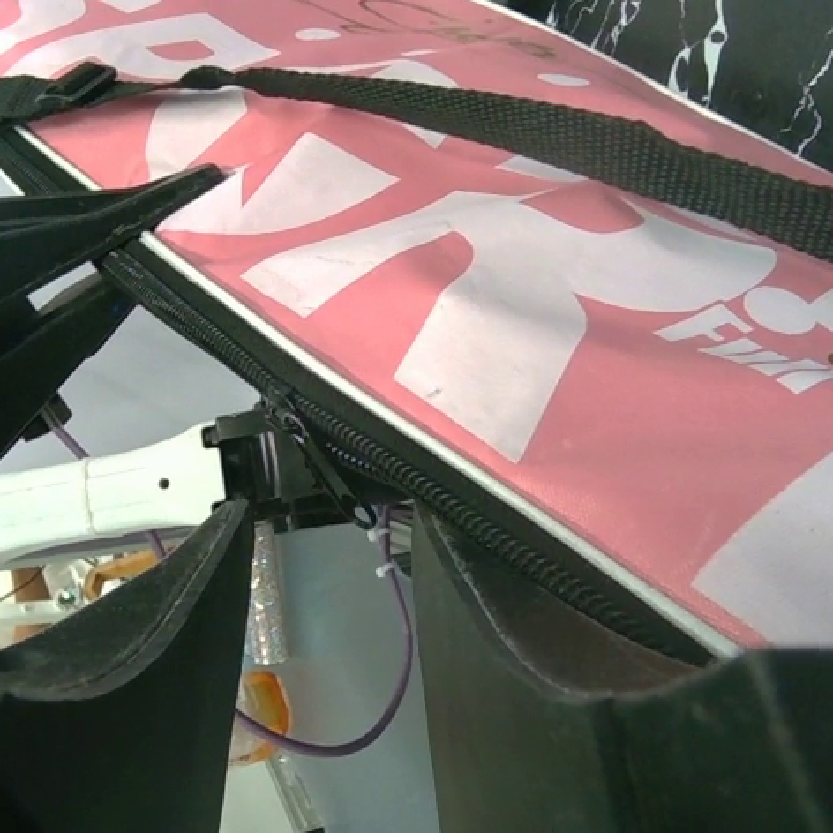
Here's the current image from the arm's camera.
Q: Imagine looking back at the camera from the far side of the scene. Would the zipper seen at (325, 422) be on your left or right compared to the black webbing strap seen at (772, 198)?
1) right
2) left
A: 1)
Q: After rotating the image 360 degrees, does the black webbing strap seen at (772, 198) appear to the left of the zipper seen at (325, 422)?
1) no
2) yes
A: 1)
